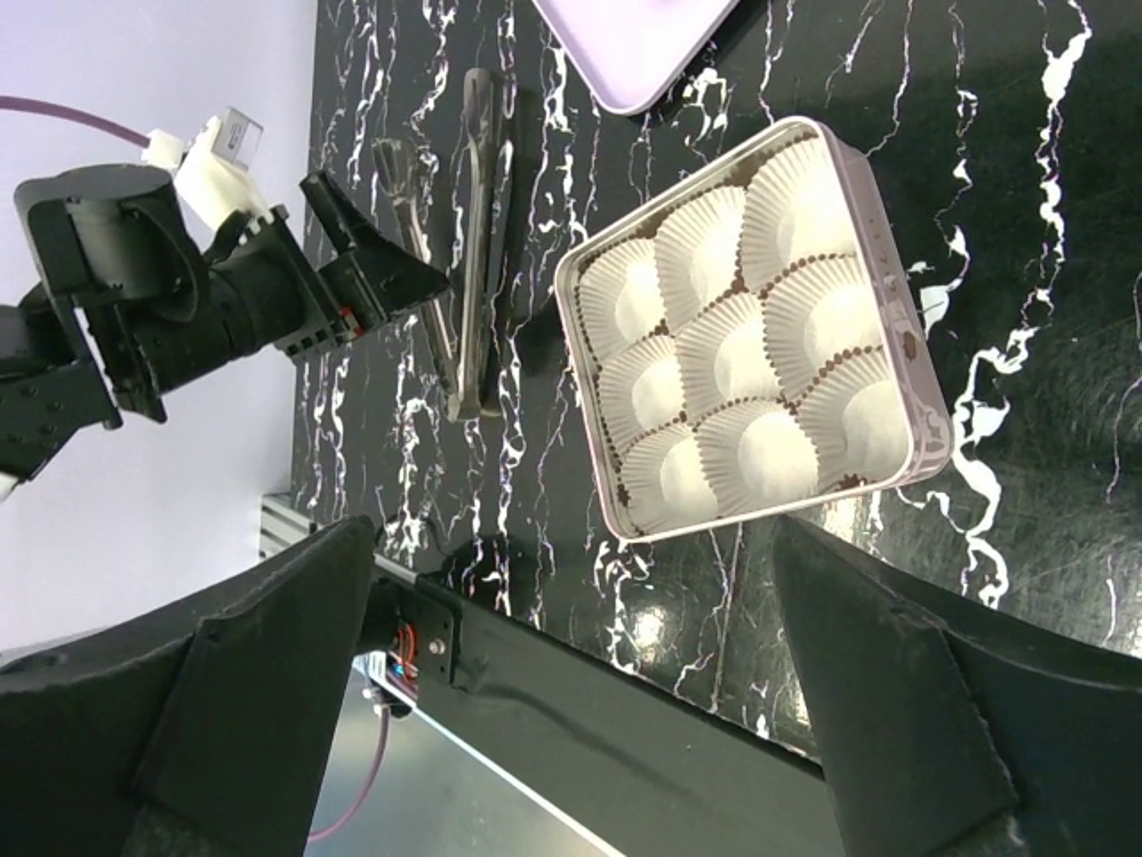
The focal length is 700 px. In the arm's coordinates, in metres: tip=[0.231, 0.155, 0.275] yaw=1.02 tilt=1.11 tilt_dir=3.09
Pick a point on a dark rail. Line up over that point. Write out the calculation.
Dark rail: pixel (589, 715)
Spot straight below the gripper: (946, 486)
Offset right in the picture ~ -0.238 m
Offset up in the picture ~ -0.168 m
Picture right, in the arm's axes = (cos(yaw), sin(yaw)) = (cos(1.02), sin(1.02)) = (0.523, 0.852)
Picture up, in the arm's axes = (-sin(yaw), cos(yaw)) = (-0.852, 0.523)
Move = offset right * picture right + offset up * picture up = -0.238 * (0.523, 0.852) + (-0.168) * (-0.852, 0.523) = (0.019, -0.291) m
Target = tip + move = (0.231, 0.155) + (0.019, -0.291) = (0.250, -0.136) m
Distance to move = sqrt(0.019**2 + (-0.291)**2) = 0.292 m
Already lined up (within 0.02 m)? 0.292 >= 0.02, so no
